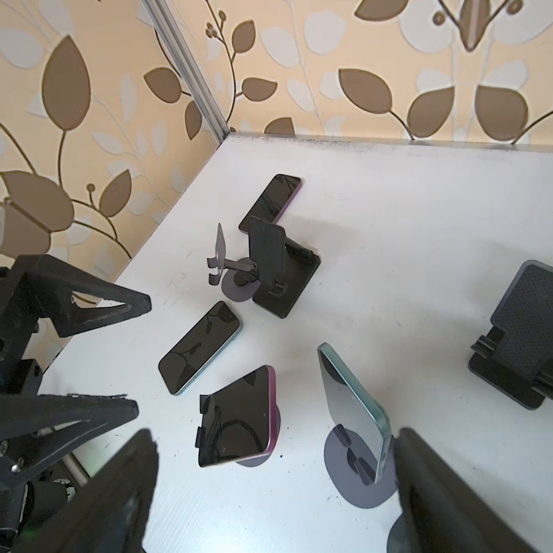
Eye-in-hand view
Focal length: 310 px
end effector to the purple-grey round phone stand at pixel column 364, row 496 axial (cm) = 13.4
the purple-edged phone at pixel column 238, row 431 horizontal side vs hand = left
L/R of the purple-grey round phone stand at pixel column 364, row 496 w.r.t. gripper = right
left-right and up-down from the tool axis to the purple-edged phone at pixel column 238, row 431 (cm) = left: 3.4, down: 17.9
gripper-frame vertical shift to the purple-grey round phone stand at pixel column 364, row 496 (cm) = down: 26.1
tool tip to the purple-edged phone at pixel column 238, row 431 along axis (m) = 0.143
